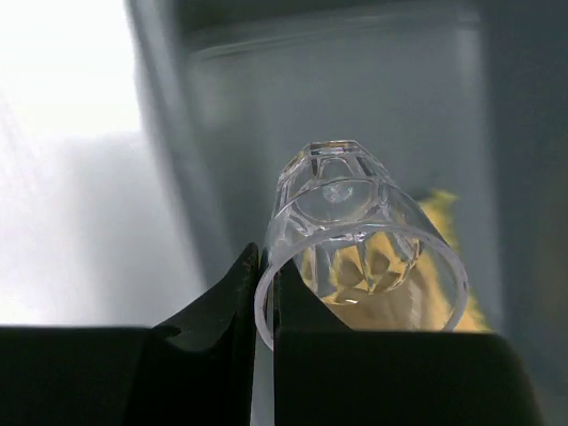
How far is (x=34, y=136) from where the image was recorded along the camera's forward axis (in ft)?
0.976

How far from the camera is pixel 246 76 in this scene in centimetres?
33.9

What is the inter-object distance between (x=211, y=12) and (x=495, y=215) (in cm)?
34.7

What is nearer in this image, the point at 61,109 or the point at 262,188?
the point at 61,109

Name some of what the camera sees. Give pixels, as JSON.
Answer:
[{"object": "clear faceted cup", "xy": [361, 229]}]

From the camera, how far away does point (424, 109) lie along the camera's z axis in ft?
1.323

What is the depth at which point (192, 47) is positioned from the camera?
1.045 ft

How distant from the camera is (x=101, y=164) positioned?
31.7 centimetres

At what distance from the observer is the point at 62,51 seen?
0.293 m

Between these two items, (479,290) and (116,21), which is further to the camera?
(479,290)

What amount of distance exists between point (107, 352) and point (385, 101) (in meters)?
0.388

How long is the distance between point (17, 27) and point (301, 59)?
0.210 metres

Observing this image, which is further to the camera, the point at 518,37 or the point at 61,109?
the point at 518,37

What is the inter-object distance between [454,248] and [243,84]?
28.0cm

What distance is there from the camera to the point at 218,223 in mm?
357

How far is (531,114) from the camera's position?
1.205 ft

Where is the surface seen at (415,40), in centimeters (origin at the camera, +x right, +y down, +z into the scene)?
(12.4, -16.2, 38.5)

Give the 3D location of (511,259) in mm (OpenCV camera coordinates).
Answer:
(244, 50, 446)
